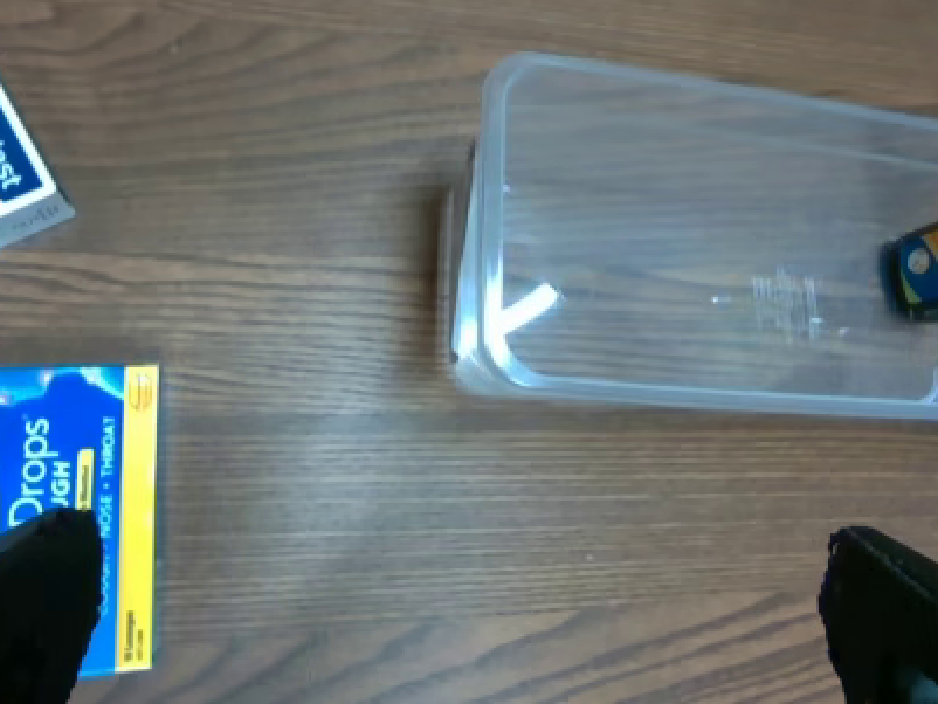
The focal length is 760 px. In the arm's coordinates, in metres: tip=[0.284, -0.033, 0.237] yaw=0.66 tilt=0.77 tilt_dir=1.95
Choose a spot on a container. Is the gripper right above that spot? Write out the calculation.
Container: at (677, 209)
Going straight down, the gripper lands at: (306, 514)
Offset right in the image: about 0.187 m
Offset up in the image: about 0.158 m
Image right, in the arm's axes = (cos(yaw), sin(yaw)) = (cos(0.66), sin(0.66)) = (0.790, 0.613)
Image up, in the arm's axes = (-sin(yaw), cos(yaw)) = (-0.613, 0.790)
Move = offset right * image right + offset up * image up = 0.187 * (0.790, 0.613) + 0.158 * (-0.613, 0.790) = (0.051, 0.239) m
New position = tip + move = (0.284, -0.033) + (0.051, 0.239) = (0.335, 0.206) m
Distance to move = sqrt(0.051^2 + 0.239^2) = 0.244 m
Lined up (within 0.02 m)? 0.244 >= 0.02, so no
